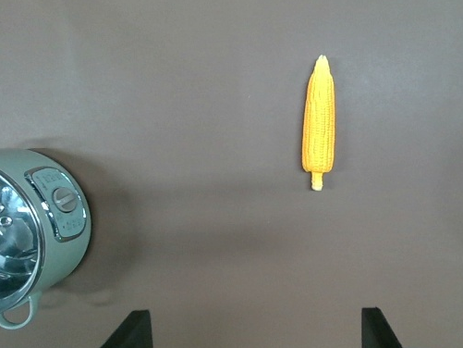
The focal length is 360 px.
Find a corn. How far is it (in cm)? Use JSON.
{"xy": [318, 125], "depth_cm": 54.4}
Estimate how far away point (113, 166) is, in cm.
61.3
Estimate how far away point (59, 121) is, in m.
0.607
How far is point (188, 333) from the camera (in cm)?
65.2
